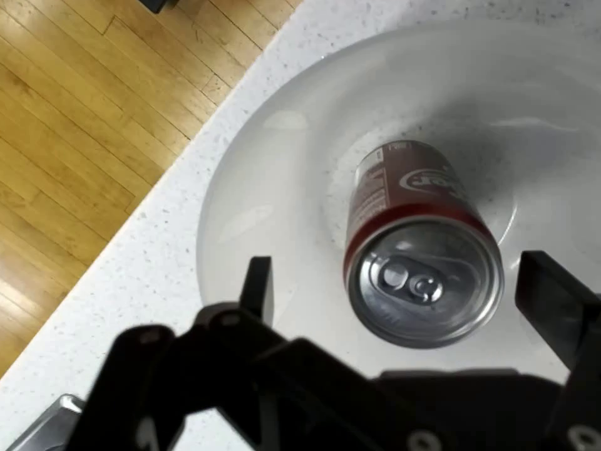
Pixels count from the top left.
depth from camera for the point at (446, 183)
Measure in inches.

I'd estimate 6.9 inches.

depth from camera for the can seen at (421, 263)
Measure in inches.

I'd estimate 6.1 inches.

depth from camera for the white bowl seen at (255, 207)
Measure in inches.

I'd estimate 9.2 inches.

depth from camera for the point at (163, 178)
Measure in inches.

I'd estimate 10.8 inches.

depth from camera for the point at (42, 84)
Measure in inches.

I'd estimate 45.0 inches.

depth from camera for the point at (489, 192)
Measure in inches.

I'd estimate 9.8 inches.

